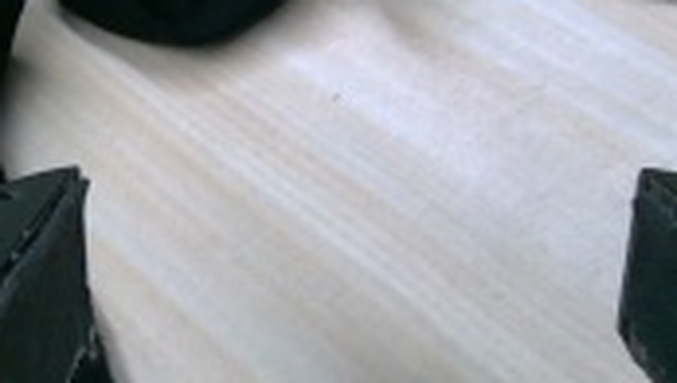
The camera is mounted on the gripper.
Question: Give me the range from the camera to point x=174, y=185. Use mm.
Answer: The camera is 183 mm from point x=174, y=185.

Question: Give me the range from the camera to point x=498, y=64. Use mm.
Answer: The camera is 182 mm from point x=498, y=64.

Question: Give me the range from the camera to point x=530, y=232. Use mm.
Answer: The camera is 167 mm from point x=530, y=232.

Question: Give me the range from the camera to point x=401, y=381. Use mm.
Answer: The camera is 159 mm from point x=401, y=381.

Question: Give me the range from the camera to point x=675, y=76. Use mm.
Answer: The camera is 175 mm from point x=675, y=76.

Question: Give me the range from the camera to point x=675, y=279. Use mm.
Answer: The camera is 91 mm from point x=675, y=279.

